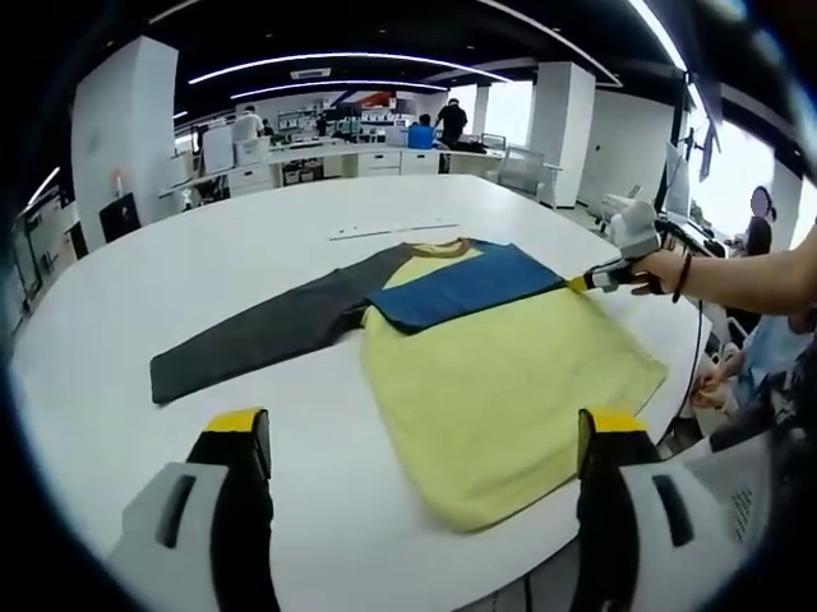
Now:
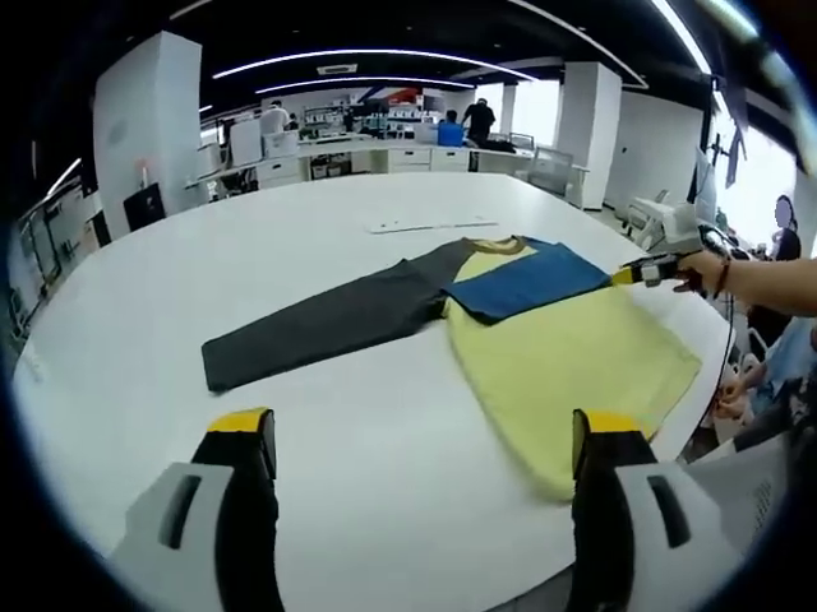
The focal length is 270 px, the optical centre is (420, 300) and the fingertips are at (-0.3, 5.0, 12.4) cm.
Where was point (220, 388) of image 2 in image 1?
[163, 400]
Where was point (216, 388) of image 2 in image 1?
[159, 400]
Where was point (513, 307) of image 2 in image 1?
[441, 315]
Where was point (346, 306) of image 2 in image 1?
[274, 317]
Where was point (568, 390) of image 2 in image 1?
[497, 404]
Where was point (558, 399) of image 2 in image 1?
[481, 415]
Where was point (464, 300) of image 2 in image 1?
[386, 308]
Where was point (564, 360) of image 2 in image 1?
[501, 368]
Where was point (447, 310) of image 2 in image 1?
[365, 319]
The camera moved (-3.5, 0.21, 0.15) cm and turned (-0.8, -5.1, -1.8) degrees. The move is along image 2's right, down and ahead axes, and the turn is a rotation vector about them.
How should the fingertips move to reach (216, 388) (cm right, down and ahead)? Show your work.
Match in image 1: (159, 400)
Lens distortion: too large to triangulate
Estimated depth ≈ 21.4 cm
Right of the camera ≈ -21.6 cm
Down from the camera ≈ 9.3 cm
Offset = (right, down, depth) - fingertips = (-21.6, 9.3, 21.4) - (-0.3, 5.0, 12.4) = (-21.3, 4.3, 9.0) cm
If I closed now, would that point be between the fingertips? no
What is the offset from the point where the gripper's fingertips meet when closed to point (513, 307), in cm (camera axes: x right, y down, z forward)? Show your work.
Match in image 1: (441, 315)
Lens distortion: too large to triangulate
Estimated depth ≈ 33.7 cm
Right of the camera ≈ 12.1 cm
Down from the camera ≈ 0.9 cm
Offset = (right, down, depth) - fingertips = (12.1, 0.9, 33.7) - (-0.3, 5.0, 12.4) = (12.4, -4.1, 21.3) cm
If I closed now, would that point be between the fingertips? no
